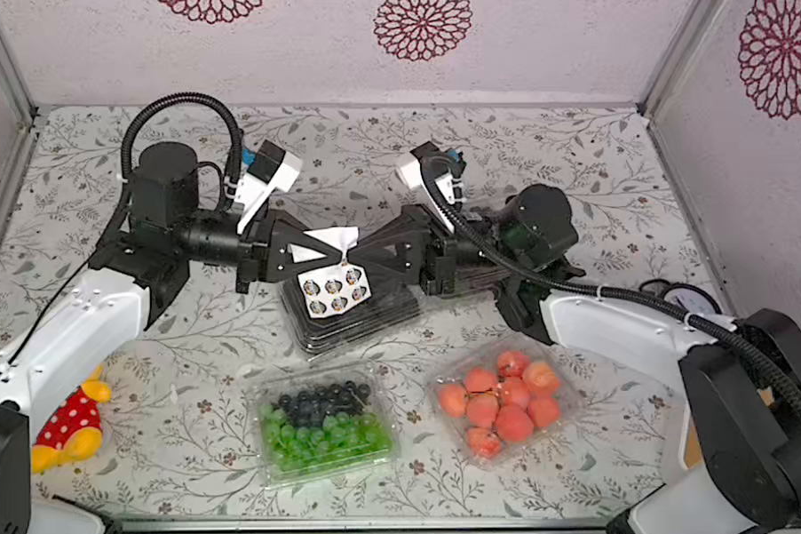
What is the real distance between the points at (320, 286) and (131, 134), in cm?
25.8
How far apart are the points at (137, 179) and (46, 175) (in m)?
0.59
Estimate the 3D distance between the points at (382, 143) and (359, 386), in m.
0.46
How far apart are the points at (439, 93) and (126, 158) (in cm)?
78.9
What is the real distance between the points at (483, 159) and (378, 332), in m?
0.42
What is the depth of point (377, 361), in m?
0.93
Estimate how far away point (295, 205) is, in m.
1.10
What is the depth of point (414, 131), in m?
1.21
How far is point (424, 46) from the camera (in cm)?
119.6
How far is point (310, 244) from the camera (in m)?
0.69
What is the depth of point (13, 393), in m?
0.46
